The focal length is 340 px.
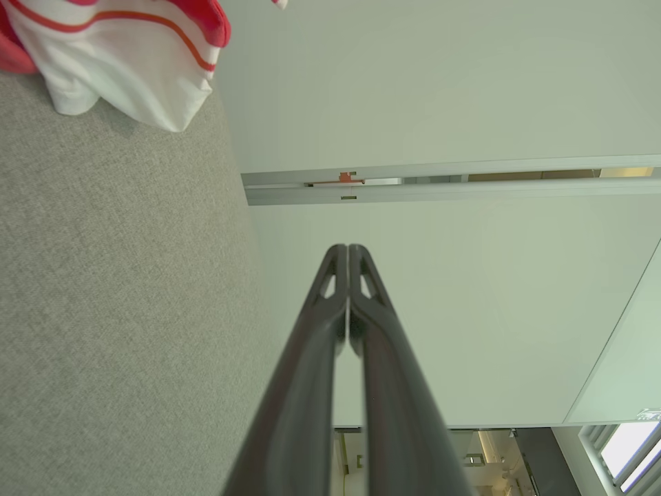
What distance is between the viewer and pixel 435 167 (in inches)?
28.02

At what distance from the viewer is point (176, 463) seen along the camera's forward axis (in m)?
0.254

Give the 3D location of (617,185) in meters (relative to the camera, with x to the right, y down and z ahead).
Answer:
(0.641, -0.139, 0.719)

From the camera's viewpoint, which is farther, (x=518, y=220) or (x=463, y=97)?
(x=518, y=220)

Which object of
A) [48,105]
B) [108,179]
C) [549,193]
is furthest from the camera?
[549,193]

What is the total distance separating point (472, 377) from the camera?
3.597 ft

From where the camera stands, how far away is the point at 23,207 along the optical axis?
0.476ft

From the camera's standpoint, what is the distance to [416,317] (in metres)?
0.959

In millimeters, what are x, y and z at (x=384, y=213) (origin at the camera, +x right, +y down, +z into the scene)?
(126, -80, 777)

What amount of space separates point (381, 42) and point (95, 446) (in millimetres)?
665

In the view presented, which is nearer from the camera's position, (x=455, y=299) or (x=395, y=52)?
(x=395, y=52)

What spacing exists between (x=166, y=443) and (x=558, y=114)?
0.800 meters

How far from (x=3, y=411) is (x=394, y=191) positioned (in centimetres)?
69.8

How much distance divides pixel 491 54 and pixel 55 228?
0.693 metres

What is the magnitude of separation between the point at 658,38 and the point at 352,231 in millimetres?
681

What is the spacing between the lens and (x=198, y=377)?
286 millimetres

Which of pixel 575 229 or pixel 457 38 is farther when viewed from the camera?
pixel 575 229

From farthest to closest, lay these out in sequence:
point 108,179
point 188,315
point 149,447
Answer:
1. point 188,315
2. point 149,447
3. point 108,179

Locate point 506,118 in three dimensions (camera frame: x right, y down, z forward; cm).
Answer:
(34.9, -25.8, 64.7)

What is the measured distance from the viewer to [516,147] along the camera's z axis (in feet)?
2.227

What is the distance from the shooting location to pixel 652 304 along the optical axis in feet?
3.093

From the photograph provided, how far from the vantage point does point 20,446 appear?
0.144 metres

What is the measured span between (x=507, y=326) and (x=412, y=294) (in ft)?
1.031
